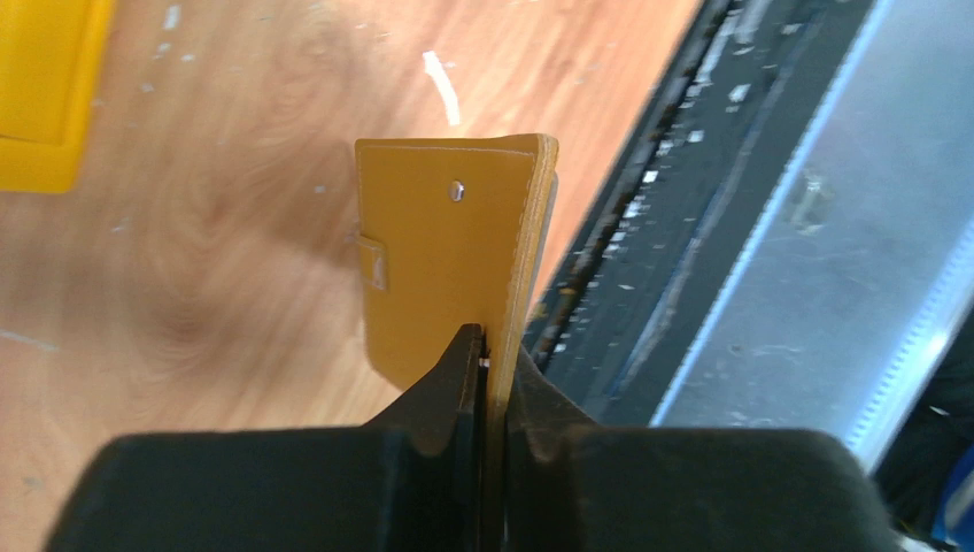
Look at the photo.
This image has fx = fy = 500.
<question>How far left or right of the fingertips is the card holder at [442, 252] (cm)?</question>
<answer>left: 1.6 centimetres</answer>
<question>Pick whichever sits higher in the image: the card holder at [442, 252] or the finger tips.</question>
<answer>the card holder at [442, 252]</answer>
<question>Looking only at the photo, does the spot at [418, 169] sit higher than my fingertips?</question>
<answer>yes</answer>
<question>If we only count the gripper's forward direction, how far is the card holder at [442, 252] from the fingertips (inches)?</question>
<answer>0.8 inches</answer>
